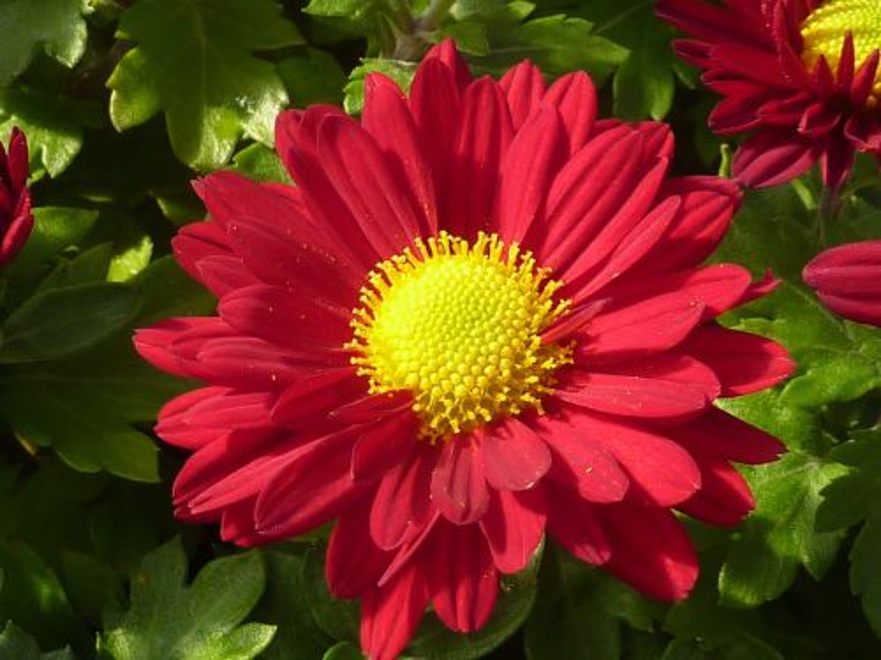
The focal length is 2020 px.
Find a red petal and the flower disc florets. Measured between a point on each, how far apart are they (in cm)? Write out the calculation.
Red petal: at (476, 159), depth ≈ 17.6 cm
Flower disc florets: at (460, 331), depth ≈ 17.5 cm
Gap across the image ≈ 1.5 cm
Depth gap = 17.6 - 17.5 = 0.1 cm
Distance = sqrt(gap across the image^2 + depth gap^2) = sqrt(1.5^2 + 0.1^2) = 1.5 cm
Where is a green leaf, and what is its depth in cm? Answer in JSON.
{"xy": [781, 532], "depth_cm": 18.7}
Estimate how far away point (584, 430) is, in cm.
16.6
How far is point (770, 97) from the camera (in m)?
0.186
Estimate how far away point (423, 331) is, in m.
0.175
